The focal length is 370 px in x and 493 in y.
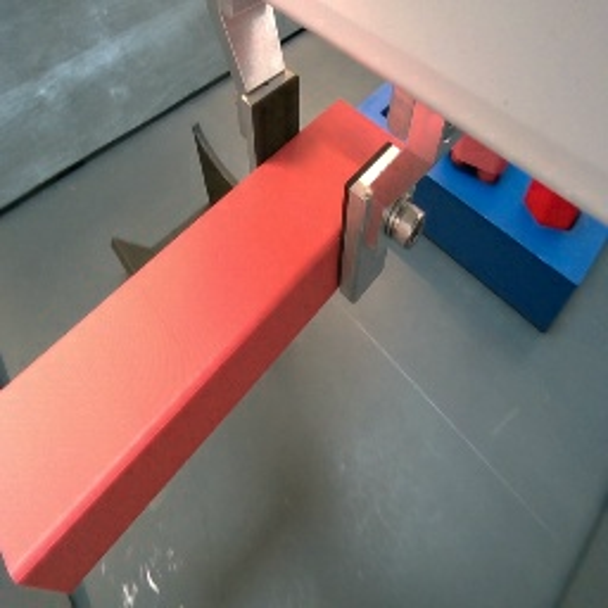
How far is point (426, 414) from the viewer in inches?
11.05

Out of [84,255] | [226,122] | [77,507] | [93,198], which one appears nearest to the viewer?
[77,507]

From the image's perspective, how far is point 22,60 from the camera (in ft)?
1.328

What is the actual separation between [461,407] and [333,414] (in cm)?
9.8

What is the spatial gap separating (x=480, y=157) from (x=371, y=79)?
0.760 feet

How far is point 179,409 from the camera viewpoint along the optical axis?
0.110m

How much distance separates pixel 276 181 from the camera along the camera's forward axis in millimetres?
145

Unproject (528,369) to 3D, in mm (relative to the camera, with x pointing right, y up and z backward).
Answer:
(184, -39, -293)

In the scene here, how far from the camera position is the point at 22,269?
1.200 ft

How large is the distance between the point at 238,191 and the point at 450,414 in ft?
0.711

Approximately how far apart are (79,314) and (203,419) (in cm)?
27.4

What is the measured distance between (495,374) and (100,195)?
41.5cm

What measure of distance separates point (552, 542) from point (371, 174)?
0.776 ft

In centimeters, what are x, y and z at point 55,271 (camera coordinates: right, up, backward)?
(-23.8, 2.4, -36.2)

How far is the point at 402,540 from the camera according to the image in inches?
9.55

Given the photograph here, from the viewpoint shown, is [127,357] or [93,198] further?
[93,198]

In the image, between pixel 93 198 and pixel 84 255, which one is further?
pixel 93 198

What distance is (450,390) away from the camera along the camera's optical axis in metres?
0.288

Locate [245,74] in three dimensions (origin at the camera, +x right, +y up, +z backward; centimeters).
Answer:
(-1.9, 6.4, -13.8)

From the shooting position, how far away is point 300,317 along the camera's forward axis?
0.142 m

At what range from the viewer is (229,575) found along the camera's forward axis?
238 mm

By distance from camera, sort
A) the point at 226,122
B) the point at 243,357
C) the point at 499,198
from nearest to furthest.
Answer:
1. the point at 243,357
2. the point at 499,198
3. the point at 226,122

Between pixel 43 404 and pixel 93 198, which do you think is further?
pixel 93 198
